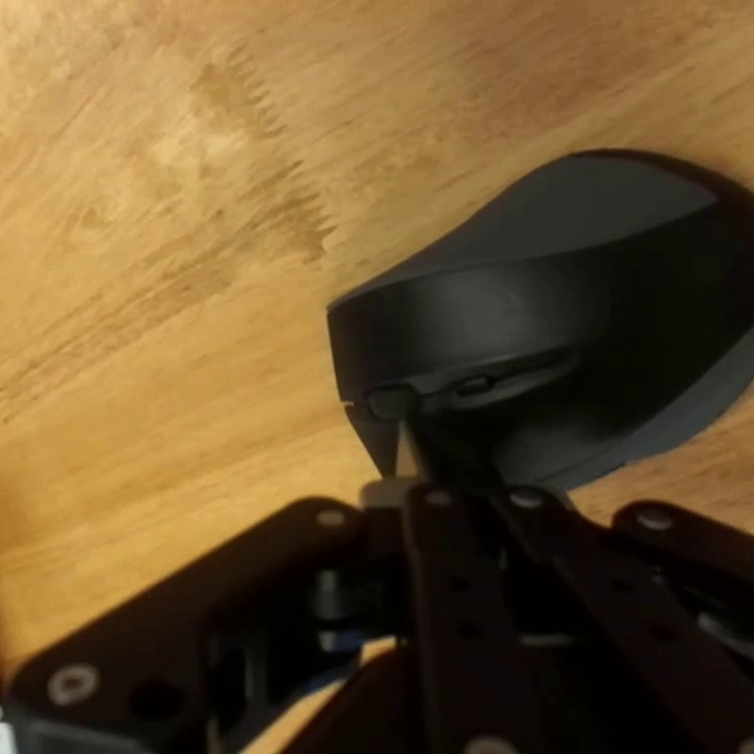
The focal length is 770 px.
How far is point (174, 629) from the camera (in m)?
0.095
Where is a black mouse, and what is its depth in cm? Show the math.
Position in the image: (566, 336)
Opposite edges: (486, 205), (651, 455)
Span in the image = sqrt((651 - 486)^2 + (455 - 205)^2) = 300 px
Actual span ≈ 6.6 cm
Distance from the camera = focal length * actual span / span in the image = 770 * 6.6 / 300 = 16.9 cm
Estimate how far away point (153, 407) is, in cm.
23.9
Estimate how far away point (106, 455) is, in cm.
25.1
